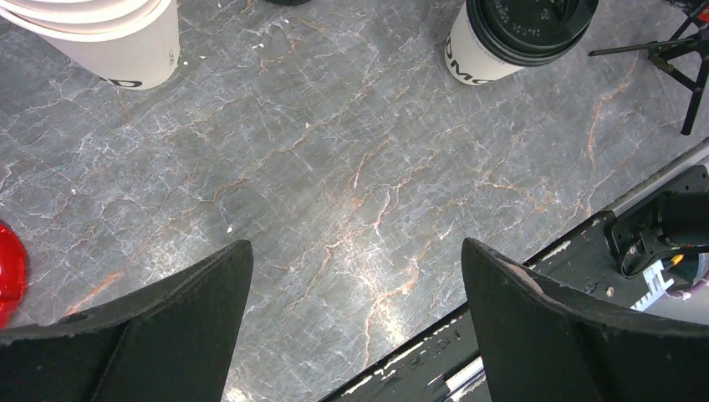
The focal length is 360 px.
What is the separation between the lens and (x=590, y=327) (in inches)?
2.59

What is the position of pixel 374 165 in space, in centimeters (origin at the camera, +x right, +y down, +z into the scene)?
(1.3, -3.3, 32.7)

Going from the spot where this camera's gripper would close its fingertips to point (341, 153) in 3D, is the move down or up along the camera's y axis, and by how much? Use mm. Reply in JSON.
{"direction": "up", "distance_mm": 61}

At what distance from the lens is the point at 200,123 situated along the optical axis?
0.917 ft

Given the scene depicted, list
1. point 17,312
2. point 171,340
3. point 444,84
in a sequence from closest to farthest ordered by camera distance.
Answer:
point 171,340 < point 17,312 < point 444,84

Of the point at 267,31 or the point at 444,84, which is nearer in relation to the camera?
the point at 267,31

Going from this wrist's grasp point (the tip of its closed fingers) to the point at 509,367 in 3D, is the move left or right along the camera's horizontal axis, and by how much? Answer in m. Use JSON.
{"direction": "right", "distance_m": 0.044}

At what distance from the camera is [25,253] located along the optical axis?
0.786ft

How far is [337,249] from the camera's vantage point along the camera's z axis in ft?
1.024

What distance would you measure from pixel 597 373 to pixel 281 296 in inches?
10.17

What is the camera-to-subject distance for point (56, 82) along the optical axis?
0.250m

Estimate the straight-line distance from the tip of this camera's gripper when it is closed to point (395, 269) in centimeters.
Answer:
18.9

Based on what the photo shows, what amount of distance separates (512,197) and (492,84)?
120mm

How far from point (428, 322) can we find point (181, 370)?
0.280 m

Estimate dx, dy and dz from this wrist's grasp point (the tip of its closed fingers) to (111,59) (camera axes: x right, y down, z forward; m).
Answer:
(-0.129, -0.094, 0.040)

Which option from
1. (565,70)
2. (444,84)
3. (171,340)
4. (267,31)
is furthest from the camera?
(565,70)

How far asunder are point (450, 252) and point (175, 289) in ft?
0.956

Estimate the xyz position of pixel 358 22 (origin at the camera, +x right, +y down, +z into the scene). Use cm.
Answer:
(-0.2, -16.3, 32.7)

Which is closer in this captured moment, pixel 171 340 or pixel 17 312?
pixel 171 340

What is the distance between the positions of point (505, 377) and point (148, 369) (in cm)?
9.3

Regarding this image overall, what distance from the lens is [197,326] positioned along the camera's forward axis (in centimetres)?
9.8

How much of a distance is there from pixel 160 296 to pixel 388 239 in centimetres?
25.1

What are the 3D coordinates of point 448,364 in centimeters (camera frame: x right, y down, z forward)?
(8.4, 15.5, 34.4)

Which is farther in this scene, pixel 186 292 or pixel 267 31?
pixel 267 31

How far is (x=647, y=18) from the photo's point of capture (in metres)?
0.464

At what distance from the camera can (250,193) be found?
0.290 metres

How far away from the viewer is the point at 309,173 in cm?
30.7
